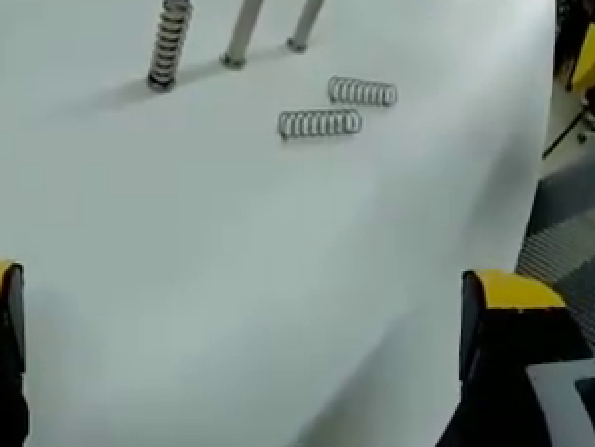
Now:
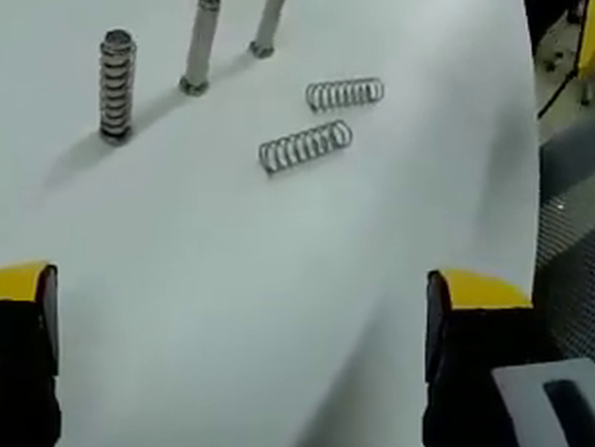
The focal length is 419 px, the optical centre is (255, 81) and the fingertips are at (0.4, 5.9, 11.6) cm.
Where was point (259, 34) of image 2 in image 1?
[296, 32]
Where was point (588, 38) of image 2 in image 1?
[583, 59]
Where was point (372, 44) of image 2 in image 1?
[397, 60]
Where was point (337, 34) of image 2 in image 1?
[368, 47]
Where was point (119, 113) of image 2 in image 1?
[168, 64]
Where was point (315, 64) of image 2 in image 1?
[342, 66]
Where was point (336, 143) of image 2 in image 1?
[346, 128]
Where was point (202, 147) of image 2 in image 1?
[231, 108]
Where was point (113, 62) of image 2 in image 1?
[172, 16]
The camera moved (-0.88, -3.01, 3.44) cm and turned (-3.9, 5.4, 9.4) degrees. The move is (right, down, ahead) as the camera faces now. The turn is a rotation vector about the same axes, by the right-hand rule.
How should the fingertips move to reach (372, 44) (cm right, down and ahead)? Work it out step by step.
In image 1: (397, 60)
Lens distortion: small
Without the rotation = (397, 60) rotated by (3.9, -5.4, -9.4) degrees = (348, 13)
Parallax in y = 13 − 44 = -31 px
Pixels from centre = 13 − 81 = -68 px
Depth = (focal length × move down − pixels from centre × move ahead) ÷ parallax = (419 × (-3.01) − (-68) × 3.44) ÷ (-31) = (-1261.19 − (-233.92)) ÷ (-31) = -1027.27 ÷ (-31) = 33.1 cm
Right of the camera ≈ 9.6 cm
Down from the camera ≈ -3.0 cm
From the fingertips = (right, down, depth) − fingertips = (9.6, -3.0, 33.1) − (0.4, 5.9, 11.6) = (9.2, -8.9, 21.5) cm
Between the fingers? no
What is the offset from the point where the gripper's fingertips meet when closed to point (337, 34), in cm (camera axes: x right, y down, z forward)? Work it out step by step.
In image 1: (368, 47)
Lens distortion: small
Without the rotation = (368, 47) rotated by (3.9, -5.4, -9.4) degrees = (318, 4)
Parallax in y = 4 − 34 = -30 px
Pixels from centre = 4 − 81 = -77 px
Depth = (focal length × move down − pixels from centre × move ahead) ÷ parallax = (419 × (-3.01) − (-77) × 3.44) ÷ (-30) = (-1261.19 − (-264.88)) ÷ (-30) = -996.31 ÷ (-30) = 33.2 cm
Right of the camera = (x − centre x) × depth ÷ focal length = (337 − 255) × 33.2 ÷ 419 = 6.5 cm
Down from the camera = (y − centre y) × depth ÷ focal length = (34 − 81) × 33.2 ÷ 419 = -3.7 cm
From the fingertips = (right, down, depth) − fingertips = (6.5, -3.7, 33.2) − (0.4, 5.9, 11.6) = (6.1, -9.6, 21.6) cm
Between the fingers? no
